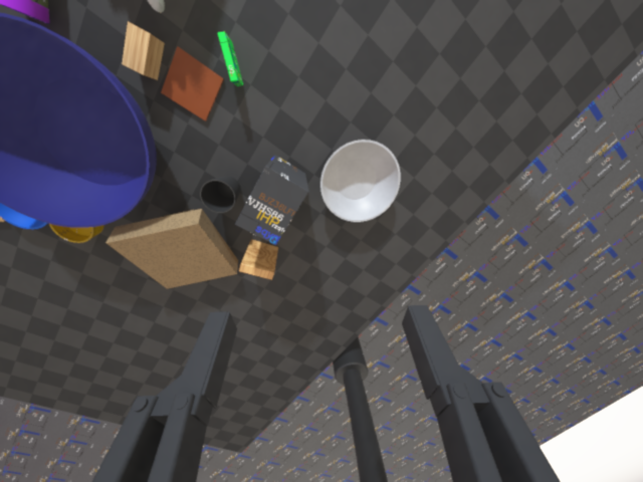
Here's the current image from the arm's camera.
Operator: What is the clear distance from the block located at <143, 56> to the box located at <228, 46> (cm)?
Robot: 8.1
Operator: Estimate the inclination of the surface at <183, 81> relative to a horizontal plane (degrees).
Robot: 0
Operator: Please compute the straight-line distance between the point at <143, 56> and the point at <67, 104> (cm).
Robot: 14.1
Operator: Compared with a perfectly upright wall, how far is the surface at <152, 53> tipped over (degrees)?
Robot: 1
